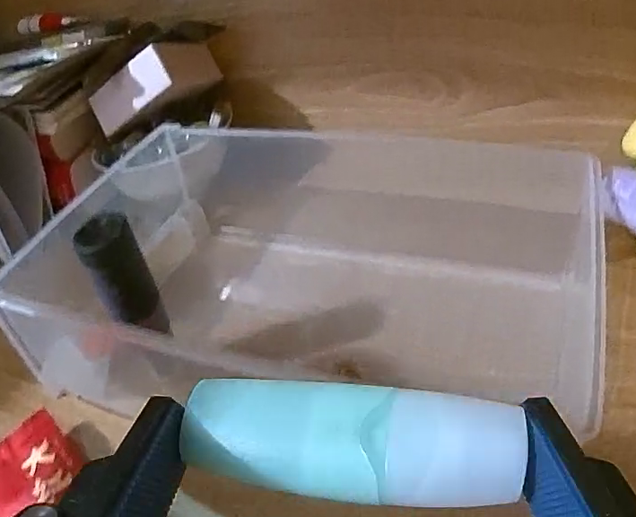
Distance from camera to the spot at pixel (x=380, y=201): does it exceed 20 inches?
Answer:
no
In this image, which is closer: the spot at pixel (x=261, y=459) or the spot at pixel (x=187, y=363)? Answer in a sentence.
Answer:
Of the spot at pixel (x=261, y=459) and the spot at pixel (x=187, y=363), the camera is closer to the spot at pixel (x=261, y=459).
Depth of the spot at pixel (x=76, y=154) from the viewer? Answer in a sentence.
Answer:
The spot at pixel (x=76, y=154) lies at roughly 15.2 inches from the camera.
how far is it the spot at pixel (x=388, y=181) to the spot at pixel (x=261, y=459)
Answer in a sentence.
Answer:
The vector from the spot at pixel (x=388, y=181) to the spot at pixel (x=261, y=459) has a length of 8.4 inches.
